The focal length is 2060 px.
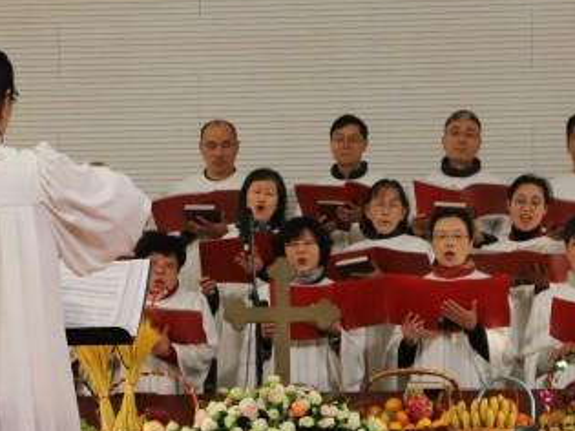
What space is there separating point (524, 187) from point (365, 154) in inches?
109

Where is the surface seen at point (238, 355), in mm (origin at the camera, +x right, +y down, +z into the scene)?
(-233, 661, 9754)

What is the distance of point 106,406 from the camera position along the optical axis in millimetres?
7159

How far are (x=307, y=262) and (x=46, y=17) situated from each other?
417cm

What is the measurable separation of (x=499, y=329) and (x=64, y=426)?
13.8 ft

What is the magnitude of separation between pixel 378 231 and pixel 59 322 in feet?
15.6

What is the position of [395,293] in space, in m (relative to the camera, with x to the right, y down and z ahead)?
(0.45, 0.32, 8.52)

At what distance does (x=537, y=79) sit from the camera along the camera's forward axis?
40.7 ft

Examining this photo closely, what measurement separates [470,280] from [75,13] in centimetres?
495

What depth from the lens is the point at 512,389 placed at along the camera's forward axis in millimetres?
8215

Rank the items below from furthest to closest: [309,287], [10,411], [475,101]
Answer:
[475,101]
[309,287]
[10,411]

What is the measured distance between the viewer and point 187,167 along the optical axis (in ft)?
41.4

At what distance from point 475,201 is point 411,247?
97cm

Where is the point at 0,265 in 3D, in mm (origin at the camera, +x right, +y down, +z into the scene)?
(-688, 121, 4975)

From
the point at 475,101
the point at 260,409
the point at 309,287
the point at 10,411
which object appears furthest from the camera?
the point at 475,101

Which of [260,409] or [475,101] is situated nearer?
[260,409]

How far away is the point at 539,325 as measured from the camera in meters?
9.22

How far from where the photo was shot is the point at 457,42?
12.4 m

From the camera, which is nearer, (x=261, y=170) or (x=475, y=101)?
(x=261, y=170)

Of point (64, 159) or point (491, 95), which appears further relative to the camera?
point (491, 95)

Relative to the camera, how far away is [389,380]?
9054 millimetres

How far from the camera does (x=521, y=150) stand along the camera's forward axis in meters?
12.3

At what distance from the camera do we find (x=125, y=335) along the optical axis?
5136 millimetres
